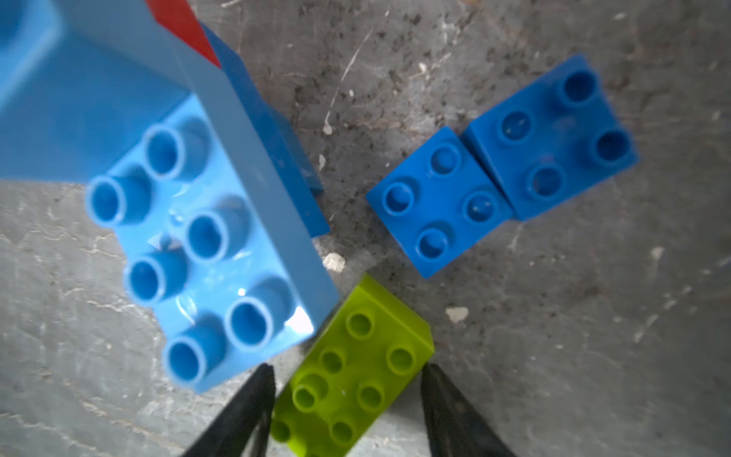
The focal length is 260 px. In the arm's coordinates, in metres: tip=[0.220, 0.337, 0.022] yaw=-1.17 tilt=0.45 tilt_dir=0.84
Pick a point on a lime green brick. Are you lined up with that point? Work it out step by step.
Lime green brick: at (374, 348)
Going straight down, the gripper lands at: (354, 375)
Offset right in the image ≈ 0.009 m
Offset up in the image ≈ 0.016 m
Image right, in the arm's axes = (cos(yaw), sin(yaw)) = (cos(-1.17), sin(-1.17)) = (0.390, -0.921)
Image up, in the arm's axes = (-sin(yaw), cos(yaw)) = (0.921, 0.390)
Move = offset right × image right + offset up × image up = 0.009 × (0.390, -0.921) + 0.016 × (0.921, 0.390) = (0.018, -0.002) m
New position = tip + move = (0.220, 0.337) + (0.018, -0.002) = (0.238, 0.335) m
Length of the move = √(0.018² + (-0.002)²) = 0.018 m
Lined up (within 0.02 m)? 0.018 < 0.02, so yes
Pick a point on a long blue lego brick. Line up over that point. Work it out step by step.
Long blue lego brick: at (549, 143)
Going straight down, the gripper lands at: (354, 375)
Offset right in the image ≈ 0.055 m
Offset up in the image ≈ 0.074 m
Image right, in the arm's axes = (cos(yaw), sin(yaw)) = (cos(-1.17), sin(-1.17)) = (0.390, -0.921)
Image up, in the arm's axes = (-sin(yaw), cos(yaw)) = (0.921, 0.390)
Move = offset right × image right + offset up × image up = 0.055 × (0.390, -0.921) + 0.074 × (0.921, 0.390) = (0.090, -0.022) m
New position = tip + move = (0.220, 0.337) + (0.090, -0.022) = (0.310, 0.315) m
Length of the move = √(0.090² + (-0.022)²) = 0.093 m
Lined up before moving (within 0.02 m)? 0.093 ≥ 0.02, so no
